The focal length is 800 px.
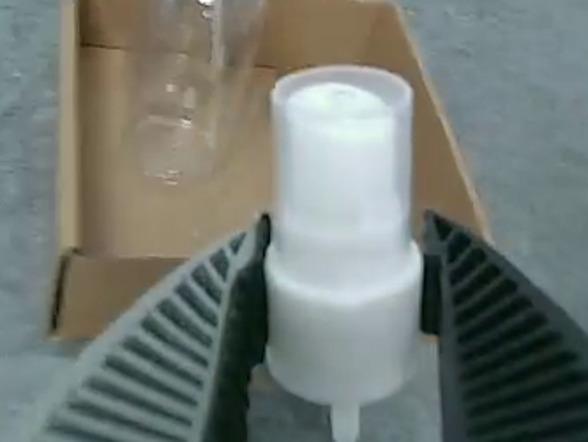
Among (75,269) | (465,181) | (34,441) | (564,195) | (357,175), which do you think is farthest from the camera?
(564,195)

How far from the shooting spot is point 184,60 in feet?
1.029

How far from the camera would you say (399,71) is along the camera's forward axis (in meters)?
0.390

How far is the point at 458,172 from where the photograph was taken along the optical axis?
0.331m

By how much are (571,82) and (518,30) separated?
2.20 inches

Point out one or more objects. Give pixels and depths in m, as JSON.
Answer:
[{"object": "cardboard box", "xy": [115, 287], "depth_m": 0.255}]

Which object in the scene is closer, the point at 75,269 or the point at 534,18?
the point at 75,269

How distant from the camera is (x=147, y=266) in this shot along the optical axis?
9.90 inches

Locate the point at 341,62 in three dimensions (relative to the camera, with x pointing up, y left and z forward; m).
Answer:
(0.080, -0.024, 0.399)

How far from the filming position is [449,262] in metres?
0.123

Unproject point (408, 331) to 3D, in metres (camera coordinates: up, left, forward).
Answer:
(-0.018, -0.018, 0.127)

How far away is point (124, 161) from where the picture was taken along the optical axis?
0.351 meters

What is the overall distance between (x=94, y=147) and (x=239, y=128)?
6.8 cm

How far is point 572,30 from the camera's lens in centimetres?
56.9

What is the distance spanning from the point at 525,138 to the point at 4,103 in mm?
279

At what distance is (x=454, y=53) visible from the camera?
498 mm

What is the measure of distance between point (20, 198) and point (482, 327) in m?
0.258

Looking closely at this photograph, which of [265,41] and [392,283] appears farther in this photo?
[265,41]
